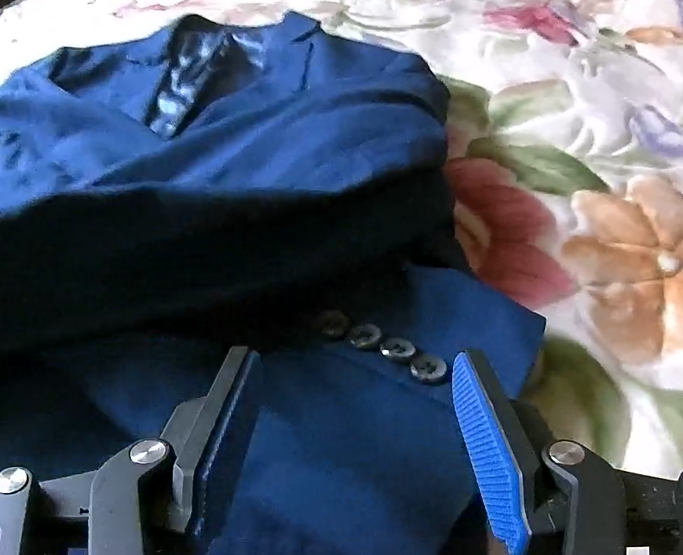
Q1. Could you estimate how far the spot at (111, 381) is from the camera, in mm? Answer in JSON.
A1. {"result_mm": 161}

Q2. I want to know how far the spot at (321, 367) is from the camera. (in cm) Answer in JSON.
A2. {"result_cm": 18.2}

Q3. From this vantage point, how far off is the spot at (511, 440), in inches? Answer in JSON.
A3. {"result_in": 3.1}

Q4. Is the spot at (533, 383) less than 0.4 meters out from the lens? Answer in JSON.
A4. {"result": true}

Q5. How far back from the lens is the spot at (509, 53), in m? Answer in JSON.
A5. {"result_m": 0.428}

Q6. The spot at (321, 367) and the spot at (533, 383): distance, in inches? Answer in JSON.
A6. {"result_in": 3.4}

